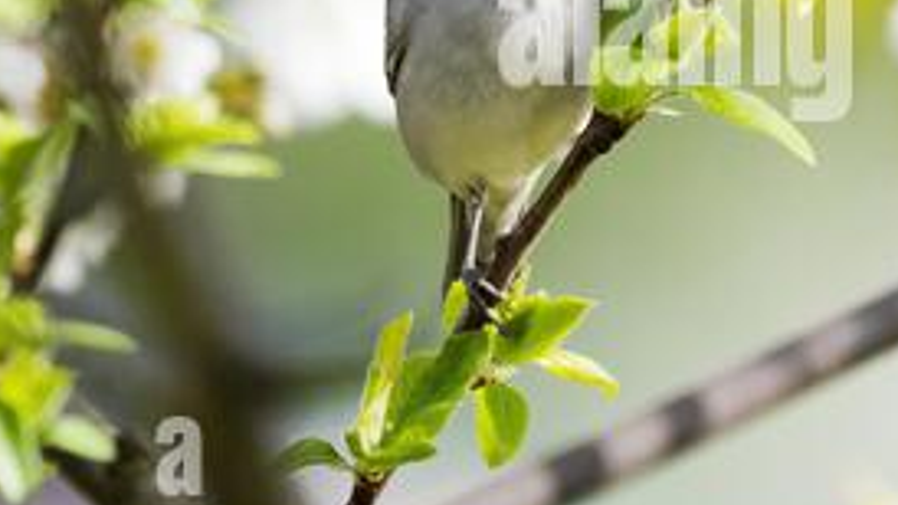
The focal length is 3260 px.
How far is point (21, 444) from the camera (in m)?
0.679
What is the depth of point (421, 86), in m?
0.897
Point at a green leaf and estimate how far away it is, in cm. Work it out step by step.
Location: (198, 139)
Endpoints: (129, 119), (276, 168)
Size in pixels = sqrt((276 - 129)^2 + (168 - 119)^2) = 155 px
Real size: about 3.6 cm
Distance from the camera = focal length * real size / size in pixels = 3260 * 3.6 / 155 = 75.7 cm
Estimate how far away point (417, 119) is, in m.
0.894
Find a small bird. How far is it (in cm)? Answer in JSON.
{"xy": [476, 27], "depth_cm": 90.0}
